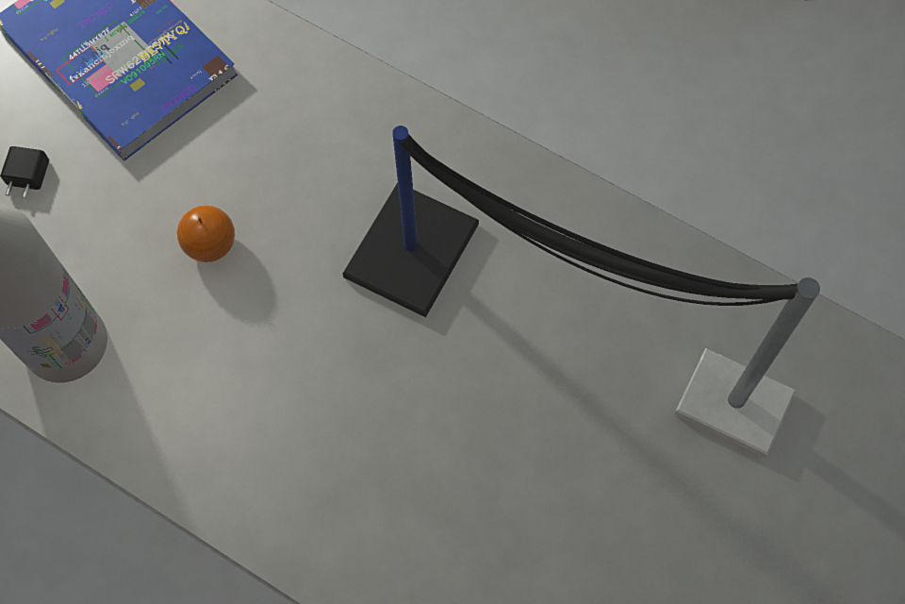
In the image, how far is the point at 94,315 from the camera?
1.265m

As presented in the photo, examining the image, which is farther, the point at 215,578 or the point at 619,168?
the point at 619,168

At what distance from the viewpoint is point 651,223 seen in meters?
1.349

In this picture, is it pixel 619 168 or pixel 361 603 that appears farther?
pixel 619 168

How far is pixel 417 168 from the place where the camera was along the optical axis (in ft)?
4.519

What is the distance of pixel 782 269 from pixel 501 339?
0.865 metres

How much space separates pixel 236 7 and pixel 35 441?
816 millimetres

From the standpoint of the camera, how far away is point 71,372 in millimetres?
1268

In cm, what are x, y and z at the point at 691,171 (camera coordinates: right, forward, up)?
(39.7, 208.4, 21.7)

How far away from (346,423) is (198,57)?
0.457m

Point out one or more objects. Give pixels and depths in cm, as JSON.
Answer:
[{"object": "plug", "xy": [24, 169], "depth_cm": 135.4}]

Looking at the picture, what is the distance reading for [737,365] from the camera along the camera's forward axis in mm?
1271

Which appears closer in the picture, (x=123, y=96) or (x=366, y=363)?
(x=366, y=363)

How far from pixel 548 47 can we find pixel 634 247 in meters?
0.924

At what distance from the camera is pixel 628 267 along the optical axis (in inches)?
43.71

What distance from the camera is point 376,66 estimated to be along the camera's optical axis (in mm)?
1428

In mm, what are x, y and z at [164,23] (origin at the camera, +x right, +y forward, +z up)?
(-327, 1425, 316)

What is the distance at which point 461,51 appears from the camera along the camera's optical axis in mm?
2177
